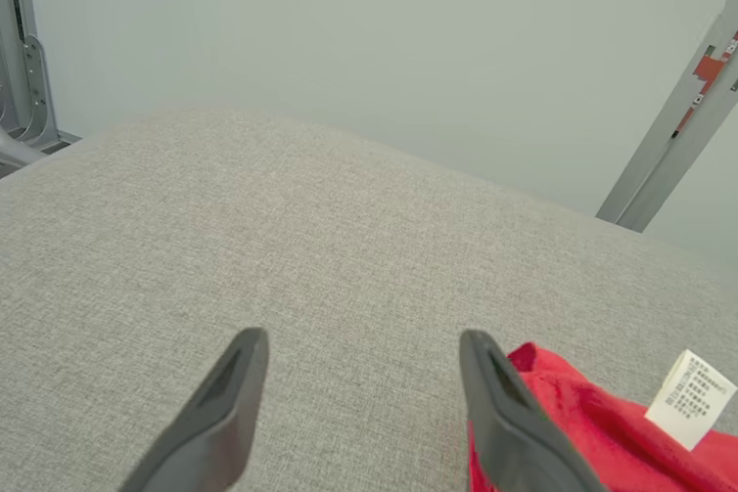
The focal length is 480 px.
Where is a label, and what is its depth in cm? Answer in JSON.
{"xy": [695, 394], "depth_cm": 17.8}
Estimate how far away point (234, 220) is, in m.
0.29
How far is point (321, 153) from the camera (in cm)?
38.8
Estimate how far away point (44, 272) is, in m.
0.23
